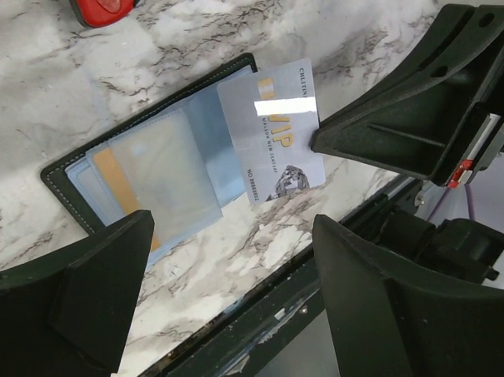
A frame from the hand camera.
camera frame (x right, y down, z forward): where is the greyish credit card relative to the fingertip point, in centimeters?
2.1, -6.1, 3.5

